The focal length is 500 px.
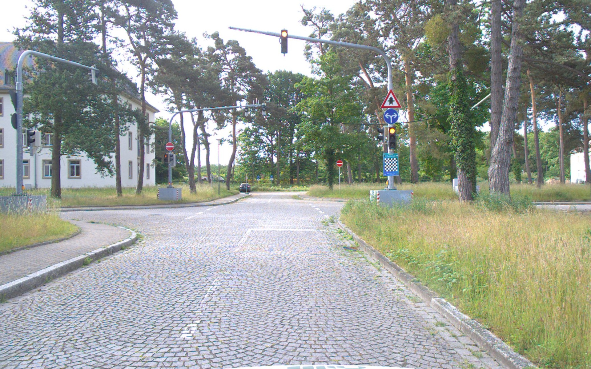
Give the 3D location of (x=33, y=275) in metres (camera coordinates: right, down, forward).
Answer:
(-4.41, 1.48, 8.20)

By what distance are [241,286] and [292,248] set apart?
4160mm

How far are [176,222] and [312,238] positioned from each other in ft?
27.3

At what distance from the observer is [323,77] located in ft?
167

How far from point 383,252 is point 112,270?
542 cm

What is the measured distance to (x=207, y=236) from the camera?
14.5 meters

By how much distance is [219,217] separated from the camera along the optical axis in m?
22.0

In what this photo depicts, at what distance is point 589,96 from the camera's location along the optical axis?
20.3 metres

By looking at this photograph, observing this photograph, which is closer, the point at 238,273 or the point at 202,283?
the point at 202,283

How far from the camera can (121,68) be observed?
112 feet

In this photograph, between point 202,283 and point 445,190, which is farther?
point 445,190

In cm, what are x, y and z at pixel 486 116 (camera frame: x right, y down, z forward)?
(1840, -610, 4916)

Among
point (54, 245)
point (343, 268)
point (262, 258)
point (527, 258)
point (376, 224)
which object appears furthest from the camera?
point (376, 224)

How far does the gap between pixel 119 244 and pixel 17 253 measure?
2.45m

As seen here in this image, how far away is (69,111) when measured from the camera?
31478mm

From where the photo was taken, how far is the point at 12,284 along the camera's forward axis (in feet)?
24.8

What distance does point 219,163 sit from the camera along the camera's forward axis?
48708 millimetres

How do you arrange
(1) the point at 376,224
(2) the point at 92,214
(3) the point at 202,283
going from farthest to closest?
(2) the point at 92,214
(1) the point at 376,224
(3) the point at 202,283

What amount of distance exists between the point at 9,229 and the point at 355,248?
27.8 feet

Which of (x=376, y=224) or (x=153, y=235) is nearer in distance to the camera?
(x=376, y=224)

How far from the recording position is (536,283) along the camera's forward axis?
213 inches

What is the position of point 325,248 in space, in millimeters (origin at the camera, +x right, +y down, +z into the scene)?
(600, 1506, 11725)

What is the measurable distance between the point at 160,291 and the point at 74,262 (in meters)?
3.44
